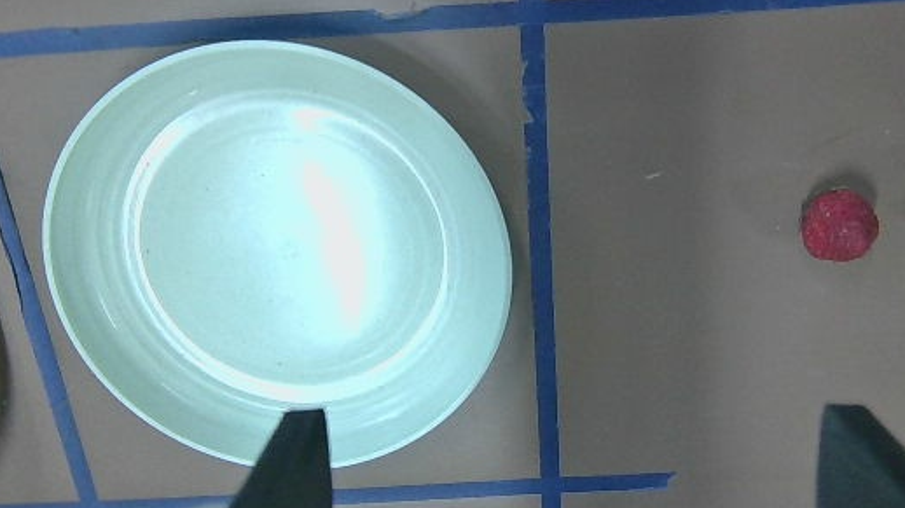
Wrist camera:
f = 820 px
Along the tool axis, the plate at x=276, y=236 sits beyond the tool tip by 20.2cm.
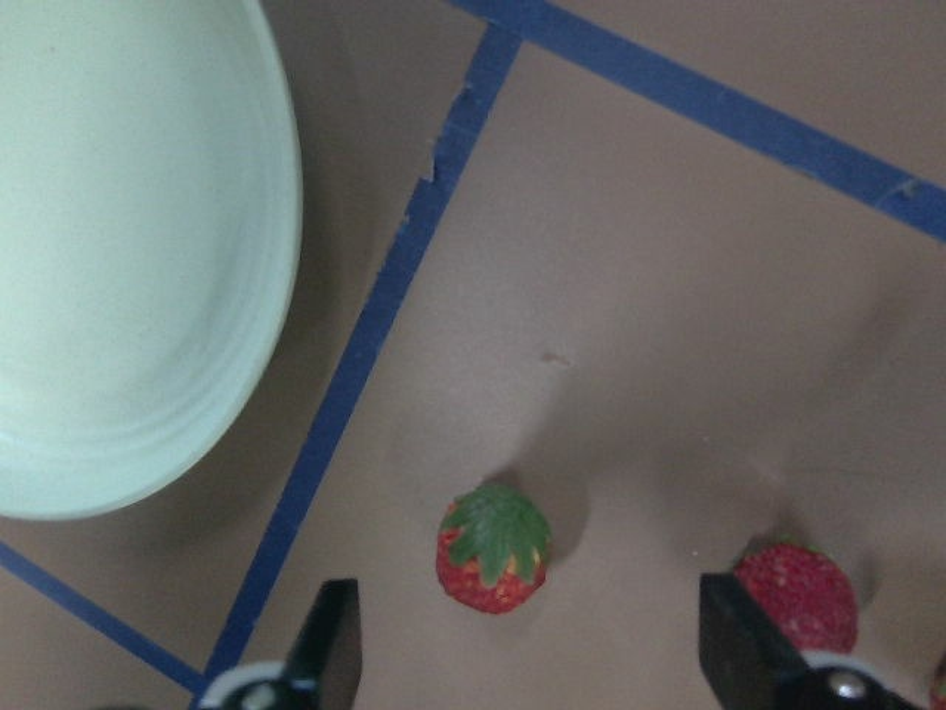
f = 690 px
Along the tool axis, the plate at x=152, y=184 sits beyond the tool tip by 4.3cm.
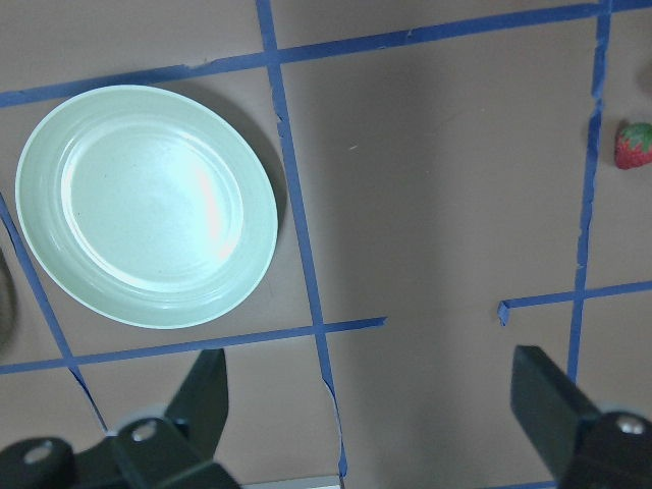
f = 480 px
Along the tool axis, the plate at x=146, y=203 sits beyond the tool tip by 22.6cm.
